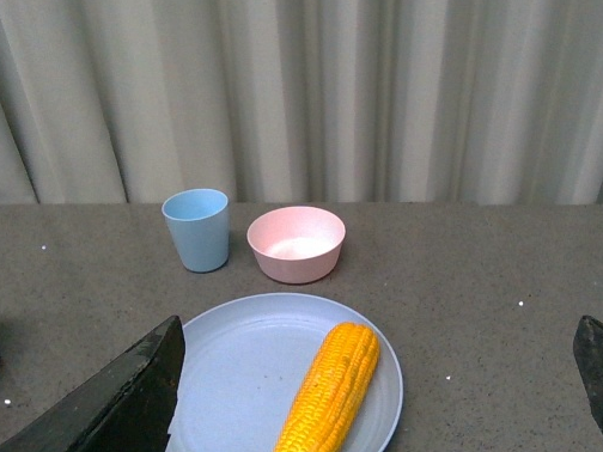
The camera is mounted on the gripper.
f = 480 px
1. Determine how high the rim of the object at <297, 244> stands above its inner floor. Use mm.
40
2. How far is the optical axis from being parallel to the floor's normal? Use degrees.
59
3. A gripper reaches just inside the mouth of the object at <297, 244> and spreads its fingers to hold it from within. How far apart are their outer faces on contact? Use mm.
114
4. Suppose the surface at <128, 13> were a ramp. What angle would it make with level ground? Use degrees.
88
